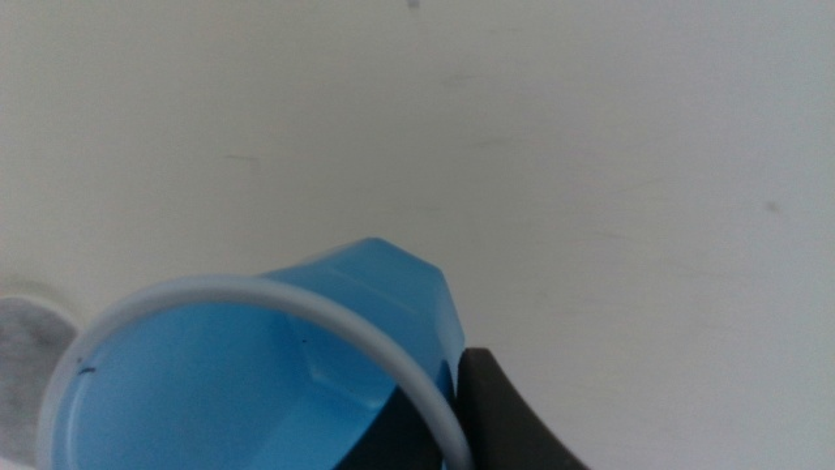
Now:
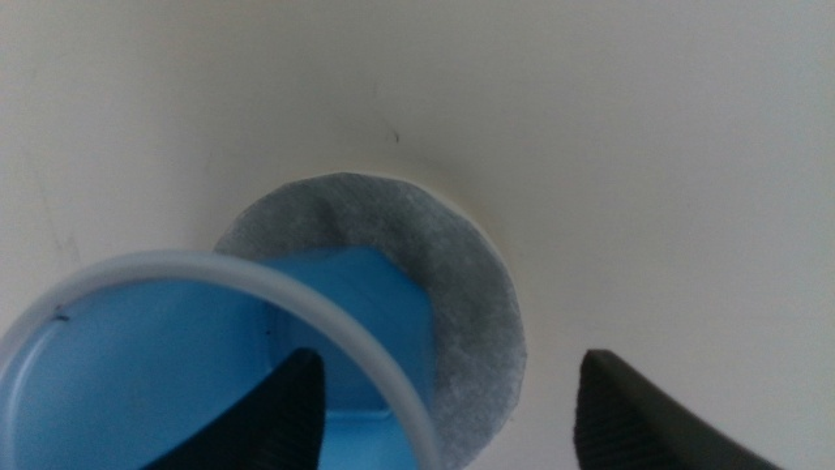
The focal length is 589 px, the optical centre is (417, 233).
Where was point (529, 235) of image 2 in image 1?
[101, 308]
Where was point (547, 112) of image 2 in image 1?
[91, 250]
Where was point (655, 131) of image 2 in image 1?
[135, 248]
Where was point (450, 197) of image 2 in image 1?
[64, 299]
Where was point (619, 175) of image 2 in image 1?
[127, 271]
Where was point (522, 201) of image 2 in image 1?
[93, 293]
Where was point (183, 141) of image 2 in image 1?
out of view
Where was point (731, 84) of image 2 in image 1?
[155, 221]
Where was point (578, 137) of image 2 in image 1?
[106, 258]
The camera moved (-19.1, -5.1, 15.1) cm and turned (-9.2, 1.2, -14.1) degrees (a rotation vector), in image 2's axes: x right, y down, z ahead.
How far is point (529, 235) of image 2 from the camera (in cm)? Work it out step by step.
Same point in image 1: (101, 308)
Lens distortion: small
Corrected for the turn = (101, 308) rotated by (9.2, -1.2, 14.1) degrees = (87, 132)
Shift in x = 87 - 529 = -442 px
Pixels from centre = 87 - 417 = -330 px
Depth = (focal length * move right - pixels from centre * move ahead) / shift = (589 * (-19.1) - (-330) * 15.1) / (-442) = (-11249.9 - (-4983)) / (-442) = -6266.9 / (-442) = 14.2 cm
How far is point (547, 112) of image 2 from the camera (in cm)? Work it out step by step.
Same point in image 1: (91, 250)
Lens distortion: small
Corrected for the turn = (91, 250) rotated by (9.2, -1.2, 14.1) degrees = (86, 71)
Shift in x = 86 - 547 = -461 px
Pixels from centre = 86 - 417 = -331 px
Depth = (focal length * move right - pixels from centre * move ahead) / shift = (589 * (-19.1) - (-331) * 15.1) / (-461) = (-11249.9 - (-4998.1)) / (-461) = -6251.8 / (-461) = 13.6 cm
